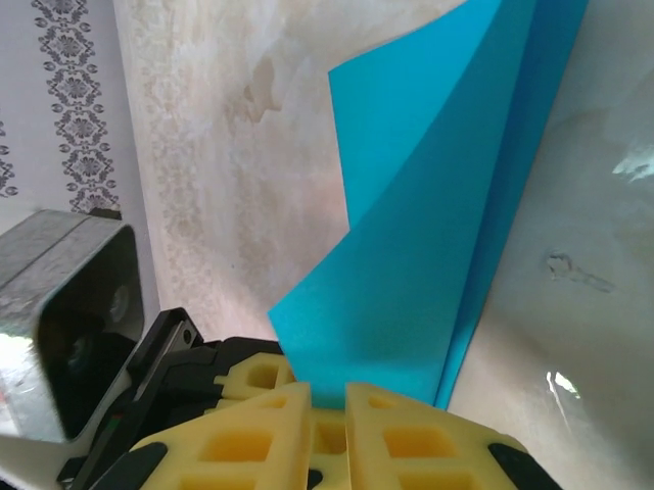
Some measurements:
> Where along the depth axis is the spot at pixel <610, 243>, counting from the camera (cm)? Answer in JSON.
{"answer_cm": 7.3}
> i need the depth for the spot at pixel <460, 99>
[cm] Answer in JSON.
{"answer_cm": 8.6}
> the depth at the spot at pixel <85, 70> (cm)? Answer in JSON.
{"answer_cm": 60.7}
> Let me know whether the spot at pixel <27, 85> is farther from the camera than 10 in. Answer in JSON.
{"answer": true}
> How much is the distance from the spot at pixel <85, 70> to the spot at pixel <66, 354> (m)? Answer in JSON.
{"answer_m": 0.679}
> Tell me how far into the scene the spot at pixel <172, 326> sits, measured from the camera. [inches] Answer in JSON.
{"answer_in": 6.3}
